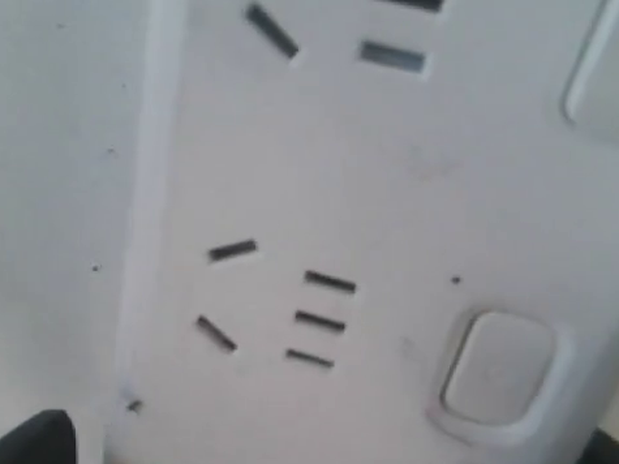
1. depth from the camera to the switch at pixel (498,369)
8.5cm
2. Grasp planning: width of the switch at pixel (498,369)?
1.2cm
